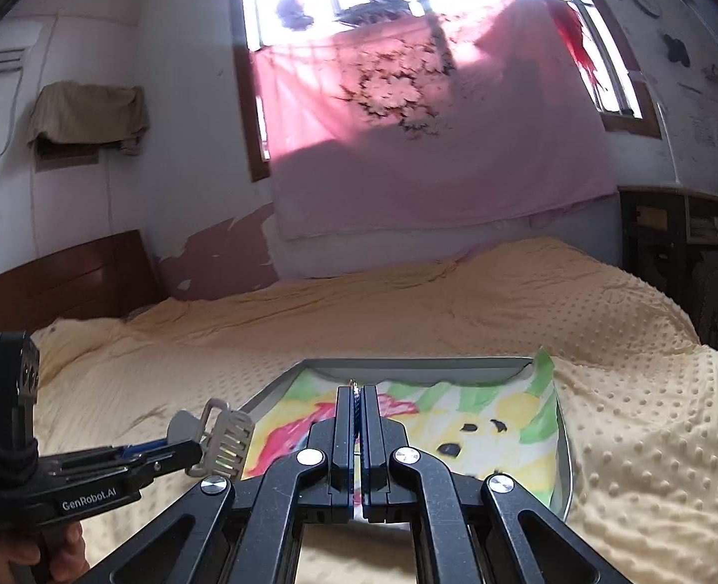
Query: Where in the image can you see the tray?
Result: (565, 460)
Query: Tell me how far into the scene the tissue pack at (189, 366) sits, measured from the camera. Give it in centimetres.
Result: Tissue pack not visible
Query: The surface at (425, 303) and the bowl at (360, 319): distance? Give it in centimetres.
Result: Bowl not found
